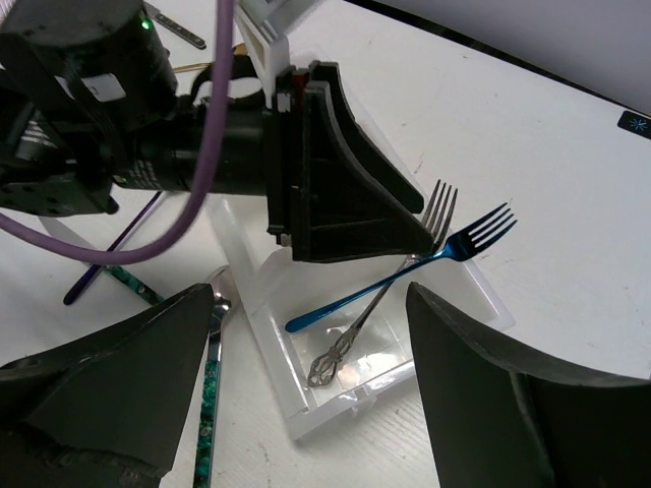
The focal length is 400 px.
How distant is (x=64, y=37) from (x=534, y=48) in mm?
566

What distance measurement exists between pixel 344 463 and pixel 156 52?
310 millimetres

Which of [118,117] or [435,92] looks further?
[435,92]

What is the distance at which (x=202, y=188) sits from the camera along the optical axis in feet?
0.602

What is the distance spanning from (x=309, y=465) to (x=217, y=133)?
267 mm

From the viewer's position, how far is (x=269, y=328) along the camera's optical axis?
1.077 feet

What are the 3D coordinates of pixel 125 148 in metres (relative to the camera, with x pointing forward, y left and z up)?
(0.226, 0.114, 0.058)

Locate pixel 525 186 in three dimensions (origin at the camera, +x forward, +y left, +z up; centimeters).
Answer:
(43.8, -22.0, 7.0)

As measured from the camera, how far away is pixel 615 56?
47.9 cm

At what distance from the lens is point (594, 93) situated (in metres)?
0.520

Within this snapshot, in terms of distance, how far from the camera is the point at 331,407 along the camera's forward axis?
0.273m

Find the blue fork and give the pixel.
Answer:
[407, 272]

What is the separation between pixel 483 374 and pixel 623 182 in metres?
0.473

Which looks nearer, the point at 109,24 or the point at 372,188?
the point at 109,24

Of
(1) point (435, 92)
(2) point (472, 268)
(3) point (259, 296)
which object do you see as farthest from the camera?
(1) point (435, 92)

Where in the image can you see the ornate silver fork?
(334, 360)

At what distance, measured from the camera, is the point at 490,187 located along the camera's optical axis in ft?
1.440

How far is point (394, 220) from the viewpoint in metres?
0.238

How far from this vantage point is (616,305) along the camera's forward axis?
1.211ft
